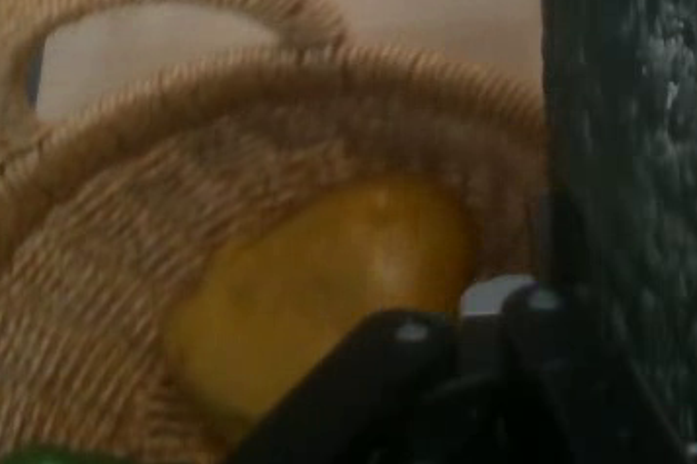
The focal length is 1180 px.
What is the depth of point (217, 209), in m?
0.349
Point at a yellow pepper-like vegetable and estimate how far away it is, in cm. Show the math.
Location: (381, 242)
Edge pixels: (175, 374), (460, 207)
Apparent size = √((460 − 175)² + (374 − 207)²) = 330 px
Physical size ≈ 9.4 cm
Depth = focal length × physical size / apparent size = 1180 × 9.4 / 330 = 33.6 cm
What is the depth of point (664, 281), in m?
0.160
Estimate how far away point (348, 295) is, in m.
0.307
